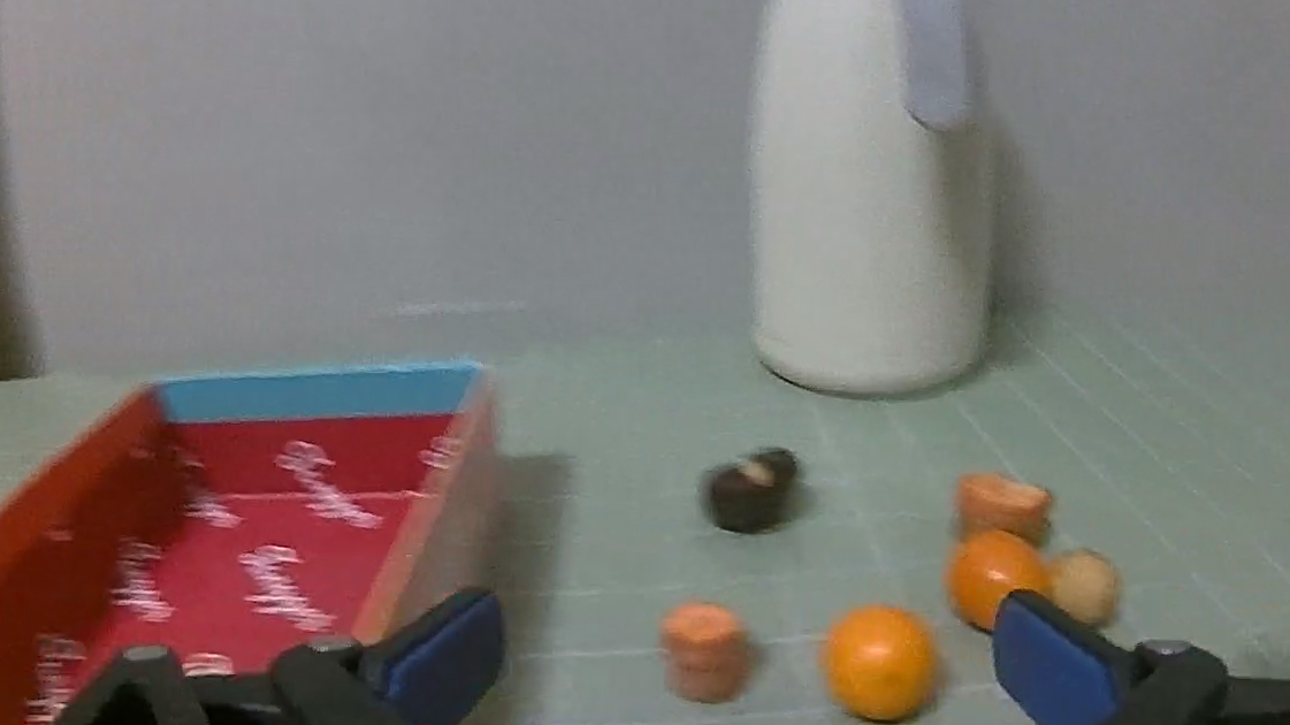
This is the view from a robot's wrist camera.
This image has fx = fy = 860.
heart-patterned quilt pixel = not in the image
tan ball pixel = column 1086, row 589
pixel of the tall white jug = column 874, row 169
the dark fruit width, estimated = 3.7 cm
